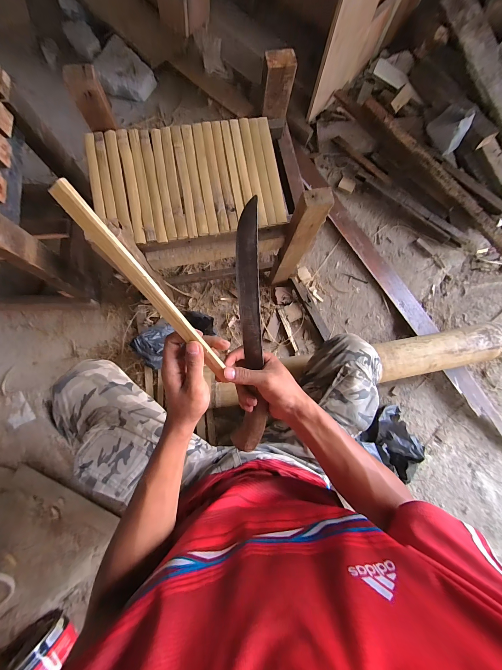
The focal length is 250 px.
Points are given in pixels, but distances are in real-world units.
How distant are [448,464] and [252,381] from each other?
37.61 inches

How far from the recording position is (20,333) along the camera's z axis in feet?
2.600

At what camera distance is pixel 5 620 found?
65.6cm

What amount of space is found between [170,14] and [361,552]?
1611mm

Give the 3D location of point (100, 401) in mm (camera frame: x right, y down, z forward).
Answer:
(-280, 125, 463)

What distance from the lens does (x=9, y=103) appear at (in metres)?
0.520

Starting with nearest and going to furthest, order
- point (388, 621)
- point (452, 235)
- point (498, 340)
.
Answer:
point (388, 621), point (498, 340), point (452, 235)

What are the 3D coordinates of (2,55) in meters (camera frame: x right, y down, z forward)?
(-1.059, -1.186, 1.058)

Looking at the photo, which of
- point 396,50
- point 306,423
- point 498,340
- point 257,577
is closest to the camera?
point 257,577

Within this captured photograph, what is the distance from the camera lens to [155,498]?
0.329 meters

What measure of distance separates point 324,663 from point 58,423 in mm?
505

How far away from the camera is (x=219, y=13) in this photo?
37.71 inches

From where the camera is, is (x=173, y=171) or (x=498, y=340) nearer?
(x=173, y=171)

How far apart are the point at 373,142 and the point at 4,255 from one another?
3.947 feet

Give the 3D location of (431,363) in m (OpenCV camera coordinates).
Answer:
(0.544, 0.086, 0.751)

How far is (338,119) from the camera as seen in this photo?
964 mm

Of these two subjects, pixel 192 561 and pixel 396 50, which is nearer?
pixel 192 561

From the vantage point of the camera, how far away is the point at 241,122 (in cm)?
59.1

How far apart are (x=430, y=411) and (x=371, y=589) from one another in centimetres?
85.9

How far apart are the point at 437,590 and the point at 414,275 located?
3.074 ft

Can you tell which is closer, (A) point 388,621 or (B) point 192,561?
(A) point 388,621

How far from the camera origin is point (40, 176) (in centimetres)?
87.5

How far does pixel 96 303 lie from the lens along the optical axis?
81.6 cm
